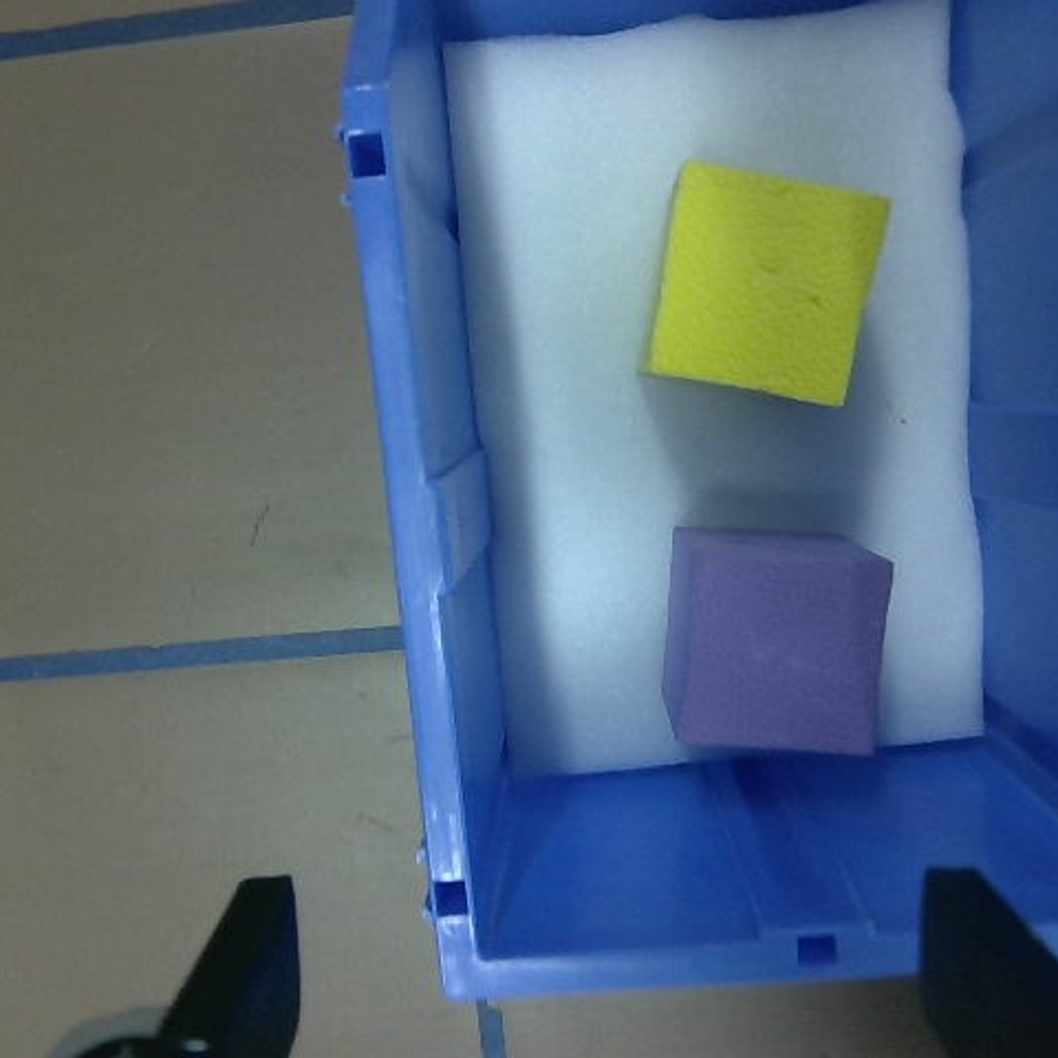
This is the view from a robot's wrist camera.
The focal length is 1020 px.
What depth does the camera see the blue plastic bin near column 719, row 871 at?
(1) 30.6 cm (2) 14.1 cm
1

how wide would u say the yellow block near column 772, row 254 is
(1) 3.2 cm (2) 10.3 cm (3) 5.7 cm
3

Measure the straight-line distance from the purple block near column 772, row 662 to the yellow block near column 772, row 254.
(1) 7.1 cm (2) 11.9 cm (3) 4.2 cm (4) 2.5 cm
2

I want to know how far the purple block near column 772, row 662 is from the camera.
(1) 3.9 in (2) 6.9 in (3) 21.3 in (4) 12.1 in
4

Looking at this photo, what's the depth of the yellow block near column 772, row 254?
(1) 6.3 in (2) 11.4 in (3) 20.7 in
2

